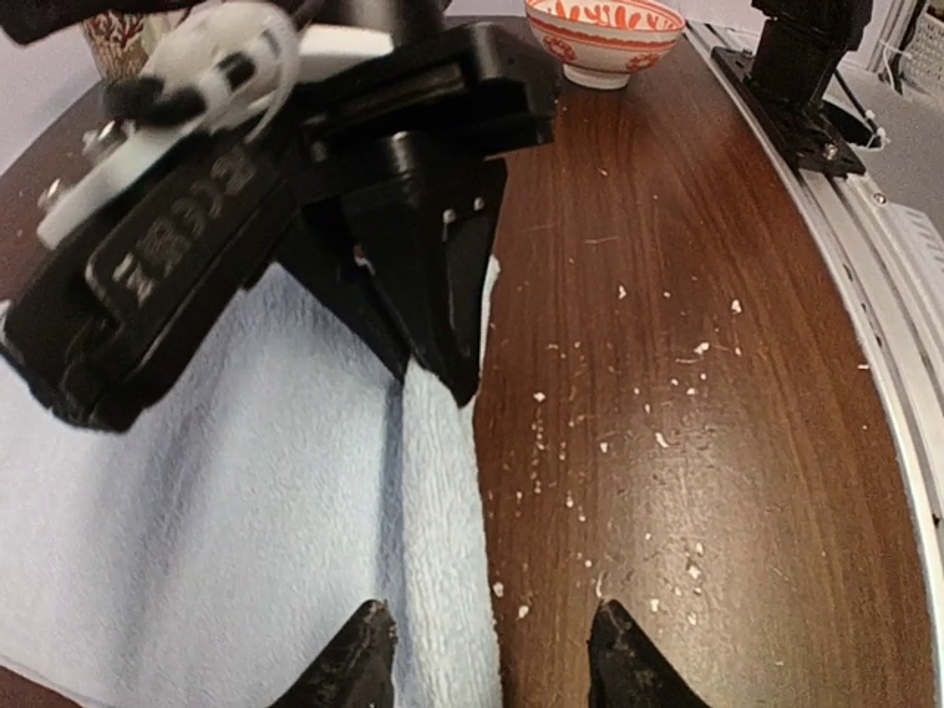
Which border of the frame, left or right, lies furthest from the towel at pixel [188, 553]? -> right
Should a rope on the towel at pixel [188, 553] be pulled leftwards to centre it in the frame? -> no
